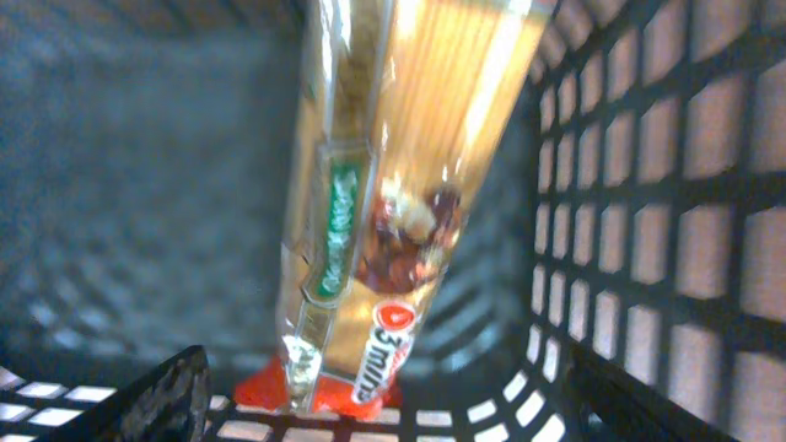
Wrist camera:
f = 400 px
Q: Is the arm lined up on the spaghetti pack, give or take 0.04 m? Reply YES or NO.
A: NO.
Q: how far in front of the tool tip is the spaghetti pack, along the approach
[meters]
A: ~0.047 m.
